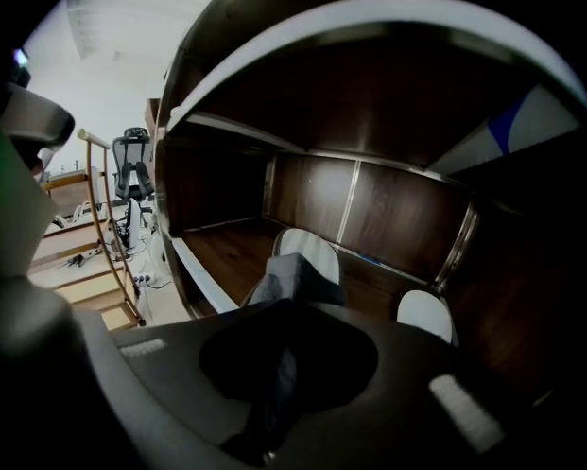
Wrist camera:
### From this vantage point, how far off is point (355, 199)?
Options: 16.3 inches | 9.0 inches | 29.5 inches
16.3 inches

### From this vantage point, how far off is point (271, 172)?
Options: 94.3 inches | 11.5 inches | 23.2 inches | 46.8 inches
23.2 inches

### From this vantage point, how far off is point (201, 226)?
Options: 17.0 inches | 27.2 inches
17.0 inches

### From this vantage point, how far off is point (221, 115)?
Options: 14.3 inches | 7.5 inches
7.5 inches

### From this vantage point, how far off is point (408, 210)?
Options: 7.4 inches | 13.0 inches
13.0 inches

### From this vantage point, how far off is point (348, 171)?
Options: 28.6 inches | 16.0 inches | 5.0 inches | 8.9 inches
16.0 inches

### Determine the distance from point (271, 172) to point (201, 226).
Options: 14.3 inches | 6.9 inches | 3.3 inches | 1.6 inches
14.3 inches

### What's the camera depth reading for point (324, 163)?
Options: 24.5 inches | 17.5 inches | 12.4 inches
17.5 inches

